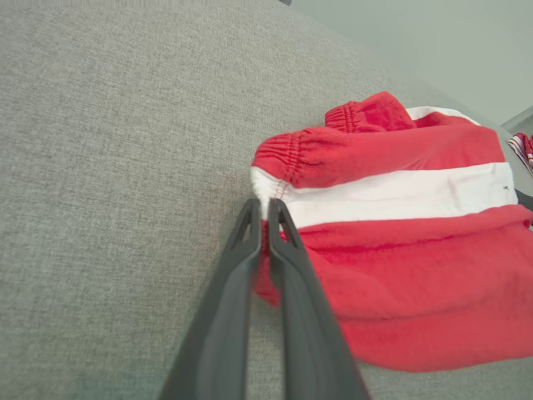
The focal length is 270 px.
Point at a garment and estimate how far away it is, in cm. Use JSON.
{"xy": [401, 235], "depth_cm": 15.5}
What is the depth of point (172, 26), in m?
0.200
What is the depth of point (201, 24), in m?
0.216
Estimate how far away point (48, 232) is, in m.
0.110
